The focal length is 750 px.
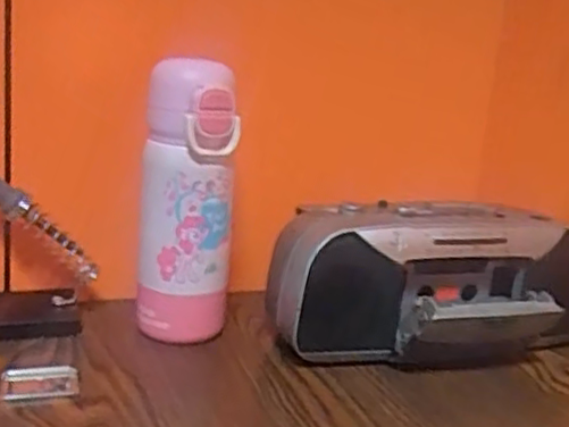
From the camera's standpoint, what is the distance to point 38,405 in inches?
19.94

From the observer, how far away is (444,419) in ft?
1.722

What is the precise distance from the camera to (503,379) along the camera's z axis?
0.596 metres

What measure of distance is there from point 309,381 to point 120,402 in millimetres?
142

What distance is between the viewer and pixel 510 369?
60.4 centimetres

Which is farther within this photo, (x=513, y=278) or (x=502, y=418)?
(x=513, y=278)

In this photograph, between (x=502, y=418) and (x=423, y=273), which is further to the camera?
(x=423, y=273)

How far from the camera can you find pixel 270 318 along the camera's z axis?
67.0 cm

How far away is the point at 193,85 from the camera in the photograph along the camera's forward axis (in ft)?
1.838

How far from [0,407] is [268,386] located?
0.187m

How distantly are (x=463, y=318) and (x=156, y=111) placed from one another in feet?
0.927

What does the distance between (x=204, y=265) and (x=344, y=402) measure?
0.501 ft

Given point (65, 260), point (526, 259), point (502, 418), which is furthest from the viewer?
point (65, 260)

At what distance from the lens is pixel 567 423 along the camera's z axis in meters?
0.529

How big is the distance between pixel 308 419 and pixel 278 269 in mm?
159

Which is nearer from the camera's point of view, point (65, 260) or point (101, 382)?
point (101, 382)

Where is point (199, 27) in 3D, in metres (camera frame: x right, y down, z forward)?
(-0.057, -0.125, 0.506)

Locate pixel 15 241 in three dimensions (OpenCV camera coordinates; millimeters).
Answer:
(-235, 24, 662)

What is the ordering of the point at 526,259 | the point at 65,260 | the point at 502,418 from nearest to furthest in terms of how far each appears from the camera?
1. the point at 502,418
2. the point at 526,259
3. the point at 65,260

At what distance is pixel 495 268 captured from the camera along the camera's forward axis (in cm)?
59.2

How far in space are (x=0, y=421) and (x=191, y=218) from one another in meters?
0.199

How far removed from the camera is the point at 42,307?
0.653 m

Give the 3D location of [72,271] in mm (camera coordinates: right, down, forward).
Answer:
(-187, 51, 665)
